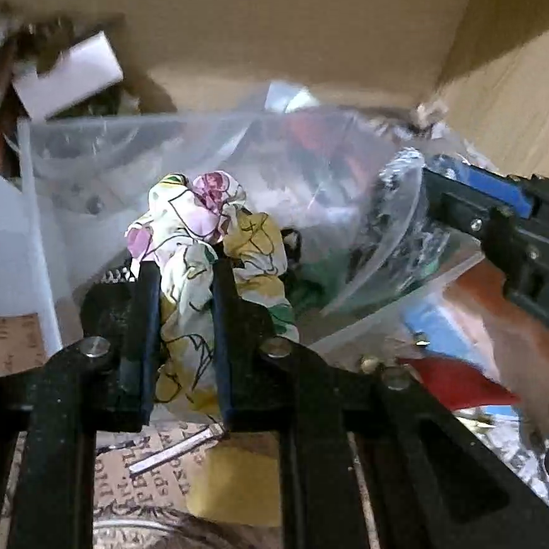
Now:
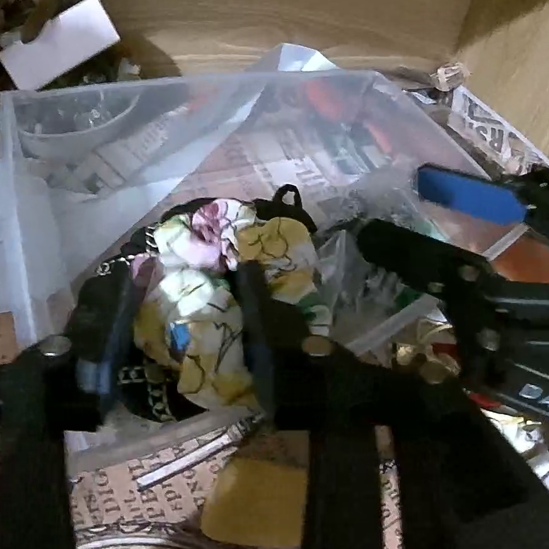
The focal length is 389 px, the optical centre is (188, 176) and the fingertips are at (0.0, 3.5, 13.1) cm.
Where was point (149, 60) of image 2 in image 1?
[149, 94]
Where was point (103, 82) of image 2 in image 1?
[106, 113]
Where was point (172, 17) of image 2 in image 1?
[172, 55]
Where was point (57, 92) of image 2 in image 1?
[66, 122]
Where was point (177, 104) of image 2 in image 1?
[172, 136]
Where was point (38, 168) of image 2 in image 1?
[44, 189]
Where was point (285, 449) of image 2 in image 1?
[259, 446]
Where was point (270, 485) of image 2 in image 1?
[246, 473]
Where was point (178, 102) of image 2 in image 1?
[174, 134]
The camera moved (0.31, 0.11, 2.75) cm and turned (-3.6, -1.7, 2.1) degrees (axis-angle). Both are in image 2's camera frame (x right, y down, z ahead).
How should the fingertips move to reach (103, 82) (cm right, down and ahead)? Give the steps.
Same point in image 1: (106, 113)
Lens distortion: too large to triangulate
Depth ≈ 26.1 cm
Right of the camera ≈ -6.0 cm
Down from the camera ≈ -6.6 cm
From the fingertips = (right, down, depth) − fingertips = (-6.0, -6.6, 26.1) − (0.0, 3.5, 13.1) = (-6.0, -10.1, 13.0) cm
Between the fingers? no
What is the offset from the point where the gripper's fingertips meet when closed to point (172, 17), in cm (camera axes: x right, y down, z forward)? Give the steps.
Same point in image 1: (172, 55)
Lens distortion: too large to triangulate
Depth ≈ 30.1 cm
Right of the camera ≈ -1.3 cm
Down from the camera ≈ -13.0 cm
From the fingertips = (right, down, depth) − fingertips = (-1.3, -13.0, 30.1) − (0.0, 3.5, 13.1) = (-1.3, -16.5, 17.0) cm
Between the fingers? no
